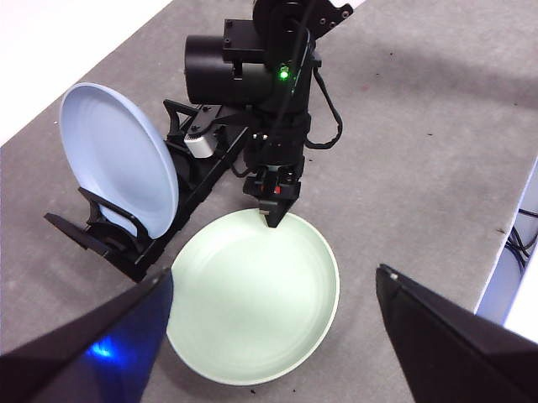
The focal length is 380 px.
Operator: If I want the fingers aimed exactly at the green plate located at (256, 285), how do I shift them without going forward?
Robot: left: 0.022 m and down: 0.176 m
